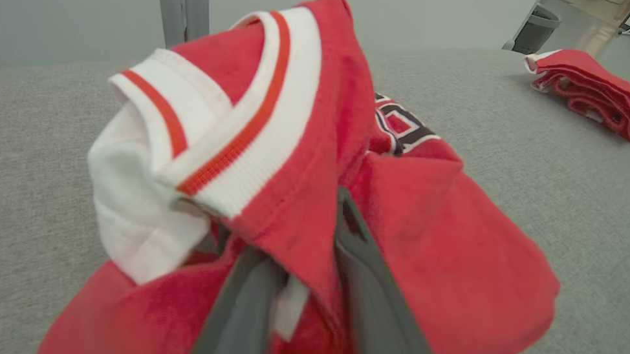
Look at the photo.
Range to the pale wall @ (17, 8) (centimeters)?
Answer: approximately 39.3 cm
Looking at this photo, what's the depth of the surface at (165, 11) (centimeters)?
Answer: approximately 49.3 cm
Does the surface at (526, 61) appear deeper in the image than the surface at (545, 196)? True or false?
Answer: true
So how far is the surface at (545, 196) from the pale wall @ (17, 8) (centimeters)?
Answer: approximately 64.7 cm
